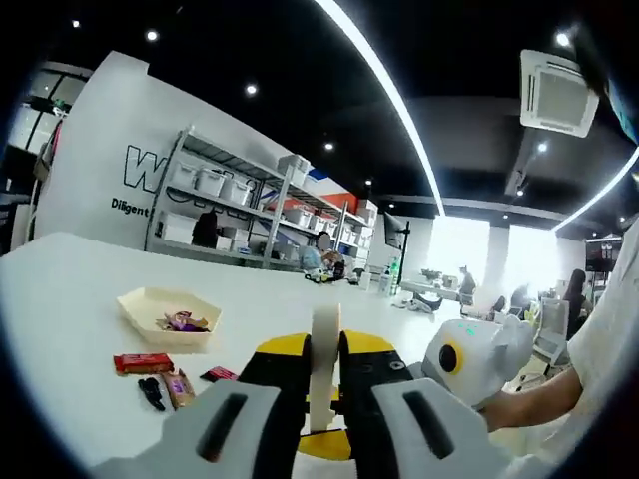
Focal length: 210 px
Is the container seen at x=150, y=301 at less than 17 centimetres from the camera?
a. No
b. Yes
a
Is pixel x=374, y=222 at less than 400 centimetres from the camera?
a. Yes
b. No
b
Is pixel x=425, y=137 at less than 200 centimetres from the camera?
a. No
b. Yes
a
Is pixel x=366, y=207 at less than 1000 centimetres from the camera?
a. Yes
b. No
a
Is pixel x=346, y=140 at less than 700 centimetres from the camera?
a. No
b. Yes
b
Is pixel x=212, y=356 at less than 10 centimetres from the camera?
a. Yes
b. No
b
